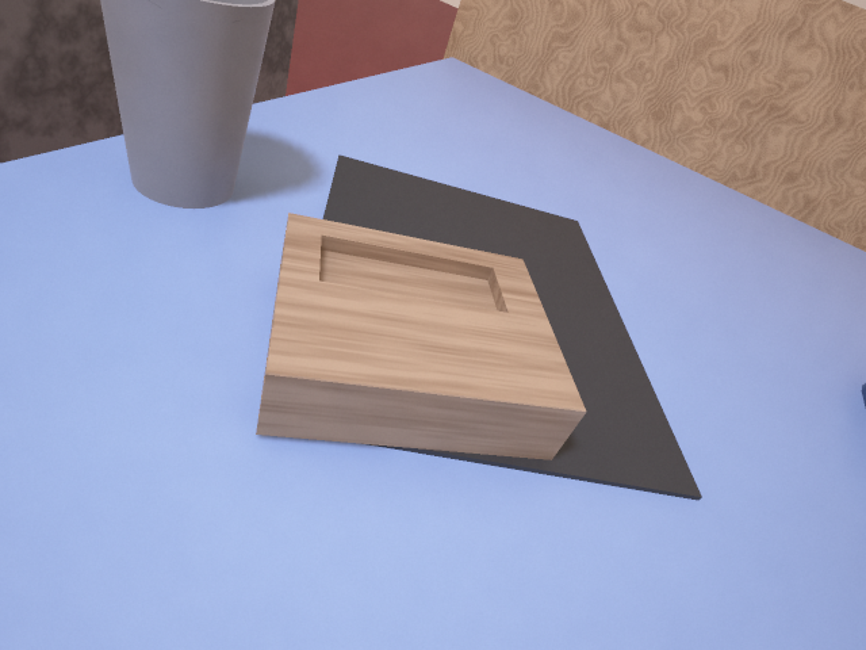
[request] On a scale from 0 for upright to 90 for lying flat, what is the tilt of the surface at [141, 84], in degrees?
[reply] Approximately 6°.
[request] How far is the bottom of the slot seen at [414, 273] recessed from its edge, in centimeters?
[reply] Approximately 0.8 cm.
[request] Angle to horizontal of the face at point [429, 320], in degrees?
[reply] Approximately 0°.
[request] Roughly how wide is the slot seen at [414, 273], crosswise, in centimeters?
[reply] Approximately 3.7 cm.
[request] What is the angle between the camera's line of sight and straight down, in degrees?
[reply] Approximately 52°.
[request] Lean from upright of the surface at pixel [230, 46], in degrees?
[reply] Approximately 6°.
